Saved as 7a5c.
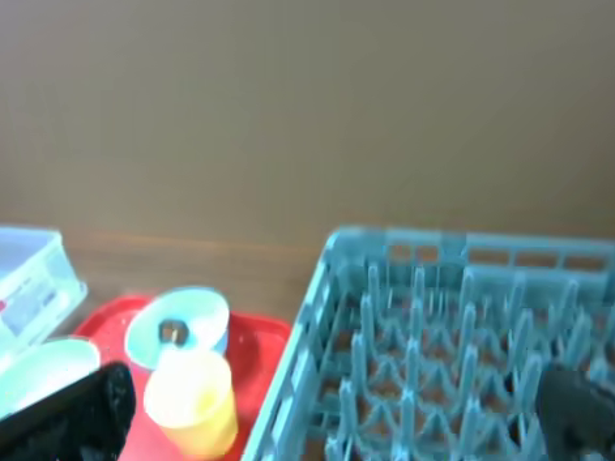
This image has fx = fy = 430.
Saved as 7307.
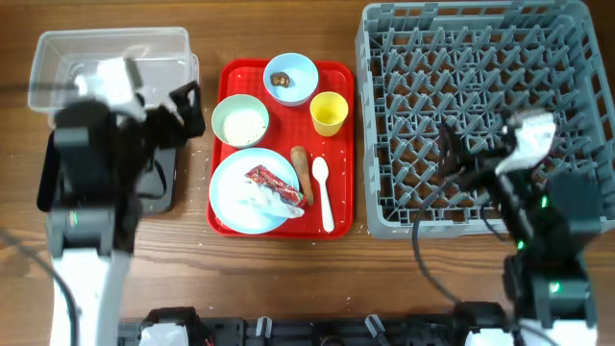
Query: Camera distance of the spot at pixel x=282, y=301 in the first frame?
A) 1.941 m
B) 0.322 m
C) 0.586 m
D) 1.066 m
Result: C)
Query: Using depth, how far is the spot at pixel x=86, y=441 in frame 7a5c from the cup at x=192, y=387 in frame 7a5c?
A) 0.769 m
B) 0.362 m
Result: B)
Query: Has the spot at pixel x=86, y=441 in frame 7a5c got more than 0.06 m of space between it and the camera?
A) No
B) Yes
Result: B)
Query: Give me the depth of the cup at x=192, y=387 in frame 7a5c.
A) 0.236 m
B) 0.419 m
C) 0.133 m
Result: B)
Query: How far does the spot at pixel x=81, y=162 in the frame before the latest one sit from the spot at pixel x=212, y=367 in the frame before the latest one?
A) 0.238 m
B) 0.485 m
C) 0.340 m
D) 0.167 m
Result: B)
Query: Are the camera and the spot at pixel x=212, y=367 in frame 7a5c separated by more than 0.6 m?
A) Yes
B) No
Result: B)
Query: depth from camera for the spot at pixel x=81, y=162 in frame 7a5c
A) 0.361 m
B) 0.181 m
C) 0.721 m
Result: C)
